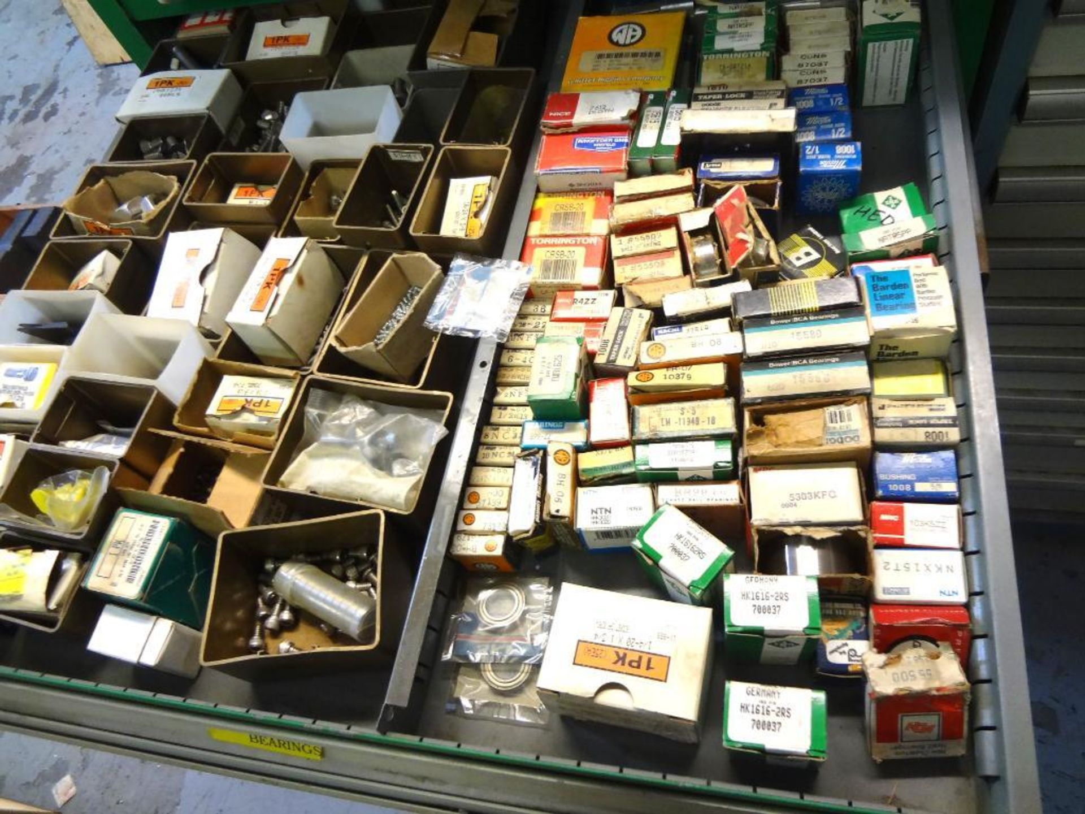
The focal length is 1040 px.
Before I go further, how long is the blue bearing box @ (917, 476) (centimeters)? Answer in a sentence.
At its longest, the blue bearing box @ (917, 476) measures roughly 5.2 centimeters.
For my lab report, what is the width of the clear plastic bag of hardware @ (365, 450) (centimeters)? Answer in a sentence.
Side to side, the width of the clear plastic bag of hardware @ (365, 450) is about 9.8 centimeters.
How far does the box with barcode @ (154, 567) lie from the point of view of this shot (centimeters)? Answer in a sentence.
The distance between the lens and the box with barcode @ (154, 567) is 71.3 centimeters.
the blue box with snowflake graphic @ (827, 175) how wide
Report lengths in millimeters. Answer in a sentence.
The physical width of the blue box with snowflake graphic @ (827, 175) comes out to 49 millimeters.
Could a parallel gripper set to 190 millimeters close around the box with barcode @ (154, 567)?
Yep
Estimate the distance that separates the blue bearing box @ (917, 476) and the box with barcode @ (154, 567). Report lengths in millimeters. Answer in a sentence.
The direct distance between the blue bearing box @ (917, 476) and the box with barcode @ (154, 567) works out to 506 millimeters.
